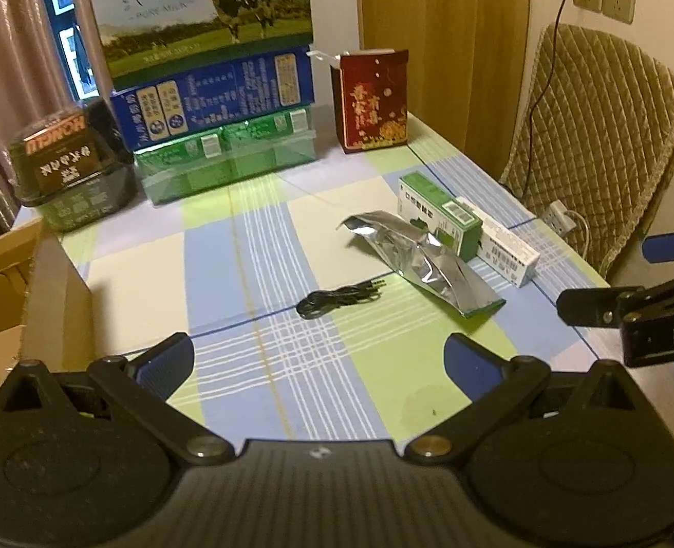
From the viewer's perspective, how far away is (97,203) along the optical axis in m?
0.493

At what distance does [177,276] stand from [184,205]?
0.144 m

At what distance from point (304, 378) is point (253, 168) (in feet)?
1.101

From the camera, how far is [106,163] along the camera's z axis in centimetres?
45.6

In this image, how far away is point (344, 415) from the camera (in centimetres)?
31.3

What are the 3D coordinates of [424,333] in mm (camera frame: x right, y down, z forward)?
(85, 59, 365)

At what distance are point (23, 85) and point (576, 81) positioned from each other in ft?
5.893

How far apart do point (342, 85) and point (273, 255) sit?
0.261 metres

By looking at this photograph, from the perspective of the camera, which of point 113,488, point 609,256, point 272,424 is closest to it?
point 113,488

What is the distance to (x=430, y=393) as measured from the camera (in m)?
0.321

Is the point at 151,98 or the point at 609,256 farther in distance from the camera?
the point at 609,256

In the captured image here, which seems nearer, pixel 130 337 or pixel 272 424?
pixel 272 424

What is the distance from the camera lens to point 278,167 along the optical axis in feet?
1.839

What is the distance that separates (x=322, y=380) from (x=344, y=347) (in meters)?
0.039

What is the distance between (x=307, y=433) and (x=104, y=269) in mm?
347

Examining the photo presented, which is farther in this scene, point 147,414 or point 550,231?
point 550,231

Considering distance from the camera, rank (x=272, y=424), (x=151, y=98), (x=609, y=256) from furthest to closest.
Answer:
(x=609, y=256) > (x=151, y=98) > (x=272, y=424)

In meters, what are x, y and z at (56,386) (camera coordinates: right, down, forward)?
(-0.064, 0.028, 0.069)

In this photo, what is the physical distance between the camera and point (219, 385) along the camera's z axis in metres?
0.336

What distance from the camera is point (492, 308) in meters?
0.377

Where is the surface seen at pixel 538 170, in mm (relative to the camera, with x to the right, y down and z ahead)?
(524, -257, 870)

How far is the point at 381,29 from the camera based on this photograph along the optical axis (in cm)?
65.1

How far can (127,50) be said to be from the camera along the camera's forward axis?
362 millimetres
